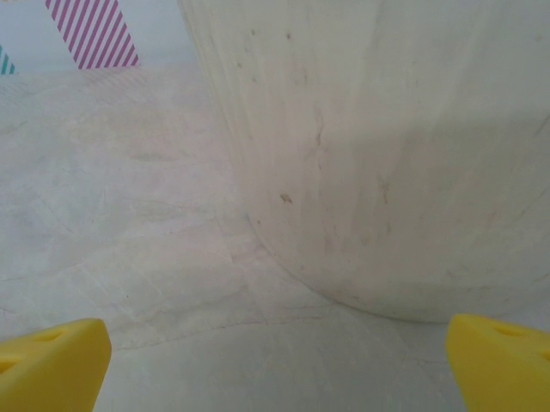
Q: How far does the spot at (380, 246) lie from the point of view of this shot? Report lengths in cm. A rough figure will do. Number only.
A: 13
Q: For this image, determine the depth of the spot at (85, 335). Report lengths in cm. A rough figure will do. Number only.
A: 8
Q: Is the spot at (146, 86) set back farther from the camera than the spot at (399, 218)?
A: Yep.
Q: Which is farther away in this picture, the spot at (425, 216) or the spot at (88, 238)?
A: spot at (88, 238)
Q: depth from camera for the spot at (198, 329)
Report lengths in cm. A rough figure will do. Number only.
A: 18
